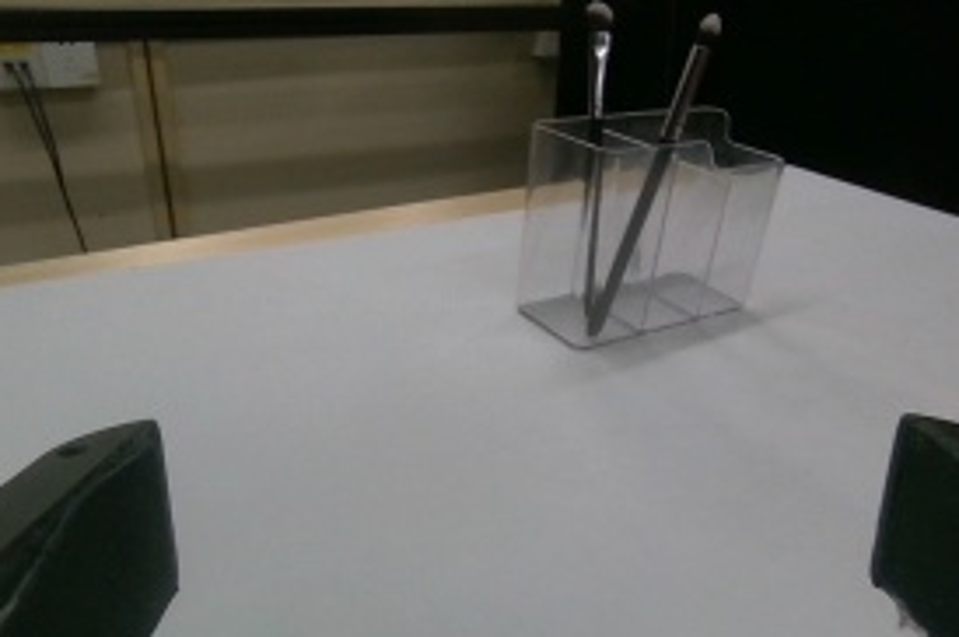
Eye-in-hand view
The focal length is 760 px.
### Would you say the holder is wider than 0.06m?
yes

### Estimate how far from the lens the holder is.
~0.358m

